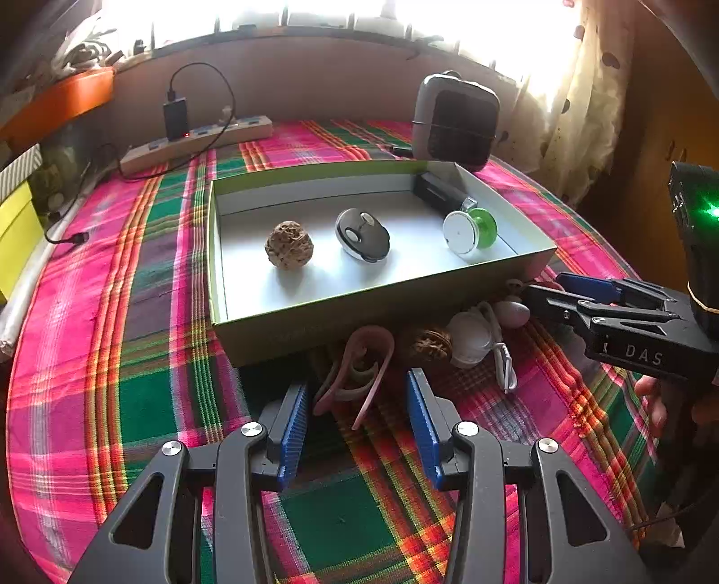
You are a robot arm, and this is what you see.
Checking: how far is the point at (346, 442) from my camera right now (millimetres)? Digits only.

111

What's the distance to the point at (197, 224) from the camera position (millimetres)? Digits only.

197

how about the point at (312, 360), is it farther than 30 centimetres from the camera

No

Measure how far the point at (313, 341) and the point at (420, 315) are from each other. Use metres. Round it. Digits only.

0.06

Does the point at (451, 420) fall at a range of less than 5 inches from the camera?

Yes

